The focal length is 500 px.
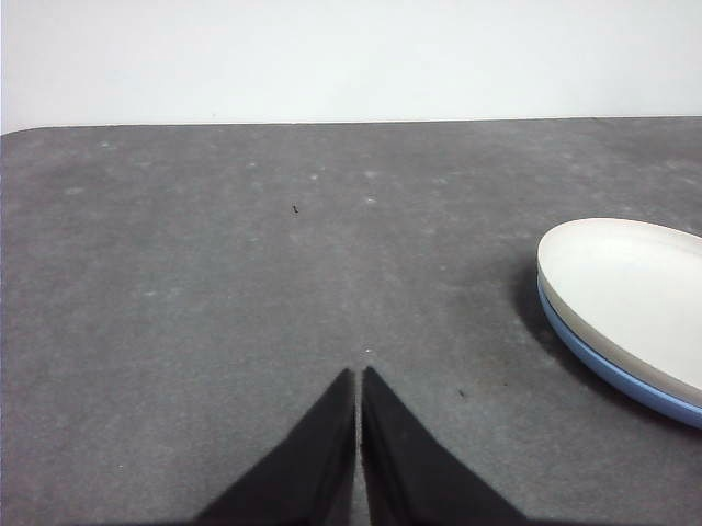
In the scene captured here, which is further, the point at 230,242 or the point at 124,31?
the point at 124,31

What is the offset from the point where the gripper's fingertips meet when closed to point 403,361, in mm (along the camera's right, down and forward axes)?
(26, 30, 182)

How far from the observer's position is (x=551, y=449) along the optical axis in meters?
0.26

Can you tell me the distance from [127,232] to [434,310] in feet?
0.87

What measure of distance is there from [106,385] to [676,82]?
88.5 cm

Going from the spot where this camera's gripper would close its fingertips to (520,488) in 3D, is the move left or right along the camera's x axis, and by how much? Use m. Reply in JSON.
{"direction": "right", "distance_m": 0.075}

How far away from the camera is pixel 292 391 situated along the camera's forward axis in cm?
28.0

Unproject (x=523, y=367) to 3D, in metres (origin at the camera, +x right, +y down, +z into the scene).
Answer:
(0.100, 0.064, 0.305)

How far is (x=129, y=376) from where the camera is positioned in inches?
11.19

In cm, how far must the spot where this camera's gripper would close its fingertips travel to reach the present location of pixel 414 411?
16.0

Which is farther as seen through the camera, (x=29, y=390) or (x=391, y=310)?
(x=391, y=310)

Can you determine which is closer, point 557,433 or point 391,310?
point 557,433

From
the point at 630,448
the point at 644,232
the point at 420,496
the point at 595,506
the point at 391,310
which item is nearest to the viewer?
the point at 420,496

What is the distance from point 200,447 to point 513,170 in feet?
1.57

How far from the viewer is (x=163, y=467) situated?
0.775ft

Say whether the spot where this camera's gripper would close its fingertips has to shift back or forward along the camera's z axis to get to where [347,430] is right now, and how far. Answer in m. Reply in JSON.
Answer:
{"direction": "back", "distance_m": 0.025}

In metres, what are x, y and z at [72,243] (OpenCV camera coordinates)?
(-0.231, -0.016, 0.404)

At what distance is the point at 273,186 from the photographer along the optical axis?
0.52m

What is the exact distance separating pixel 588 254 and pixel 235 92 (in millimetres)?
491

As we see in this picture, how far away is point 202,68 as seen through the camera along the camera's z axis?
63.8 cm

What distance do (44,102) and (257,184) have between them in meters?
0.33

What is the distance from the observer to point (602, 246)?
0.40 metres

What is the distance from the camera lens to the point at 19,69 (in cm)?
59.9

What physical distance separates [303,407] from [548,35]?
0.66 metres

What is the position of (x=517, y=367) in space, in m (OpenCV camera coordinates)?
(0.096, 0.064, 0.305)

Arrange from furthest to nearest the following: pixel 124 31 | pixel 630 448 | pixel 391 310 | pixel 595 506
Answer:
pixel 124 31 → pixel 391 310 → pixel 630 448 → pixel 595 506

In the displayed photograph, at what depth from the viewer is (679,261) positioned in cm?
38.6
